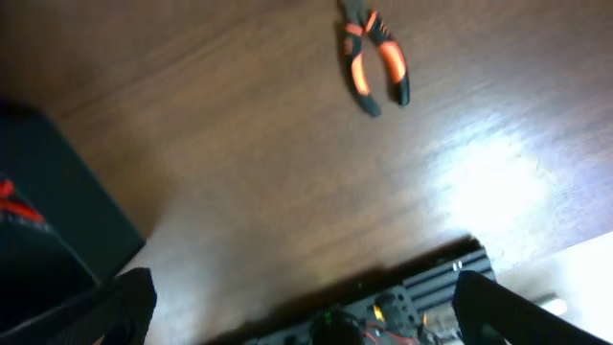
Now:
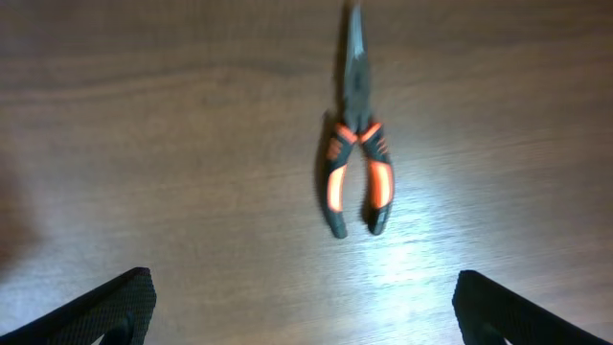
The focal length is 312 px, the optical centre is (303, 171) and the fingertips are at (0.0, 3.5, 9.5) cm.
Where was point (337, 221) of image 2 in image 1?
[370, 104]
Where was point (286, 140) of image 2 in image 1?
[312, 55]
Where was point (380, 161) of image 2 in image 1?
[387, 41]
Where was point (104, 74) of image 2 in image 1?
[181, 50]
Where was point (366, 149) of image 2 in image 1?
[373, 36]
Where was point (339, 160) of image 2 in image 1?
[354, 52]
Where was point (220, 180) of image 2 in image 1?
[275, 102]
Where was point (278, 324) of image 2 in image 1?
[353, 209]
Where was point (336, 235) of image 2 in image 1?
[373, 115]
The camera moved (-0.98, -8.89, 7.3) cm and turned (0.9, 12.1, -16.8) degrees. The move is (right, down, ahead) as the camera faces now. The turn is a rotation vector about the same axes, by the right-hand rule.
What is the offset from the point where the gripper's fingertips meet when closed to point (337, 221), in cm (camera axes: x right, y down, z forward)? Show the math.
Match in image 1: (370, 104)
Lens distortion: small
With the camera's turn undone = (370, 104) rotated by (-0.9, -12.1, 16.8) degrees = (319, 123)
Parallax in y = 123 − 221 = -98 px
Pixels from centre = 123 − 171 = -48 px
Depth = (focal length × move down − pixels from centre × move ahead) / parallax = (312 × (-8.89) − (-48) × 7.3) / (-98) = (-2773.68 − (-350.4)) / (-98) = -2423.28 / (-98) = 24.7 cm
Right of the camera = (x − centre x) × depth / focal length = (337 − 303) × 24.7 / 312 = 2.7 cm
Down from the camera = (y − centre y) × depth / focal length = (221 − 171) × 24.7 / 312 = 4.0 cm
Offset = (right, down, depth) − fingertips = (2.7, 4.0, 24.7) − (0.0, 3.5, 9.5) = (2.7, 0.5, 15.2) cm
Would closing now pinch that exact spot? no
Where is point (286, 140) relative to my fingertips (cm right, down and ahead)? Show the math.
Match in image 1: (312, 55)
Lens distortion: small
With the camera's turn undone = (312, 55) rotated by (-0.9, -12.1, 16.8) degrees = (279, 58)
Parallax in y = 58 − 140 = -82 px
Pixels from centre = 58 − 171 = -113 px
Depth = (focal length × move down − pixels from centre × move ahead) / parallax = (312 × (-8.89) − (-113) × 7.3) / (-82) = (-2773.68 − (-824.9)) / (-82) = -1948.78 / (-82) = 23.8 cm
Right of the camera = (x − centre x) × depth / focal length = (286 − 303) × 23.8 / 312 = -1.3 cm
Down from the camera = (y − centre y) × depth / focal length = (140 − 171) × 23.8 / 312 = -2.4 cm
Offset = (right, down, depth) − fingertips = (-1.3, -2.4, 23.8) − (0.0, 3.5, 9.5) = (-1.3, -5.9, 14.3) cm
Would closing now pinch that exact spot? no
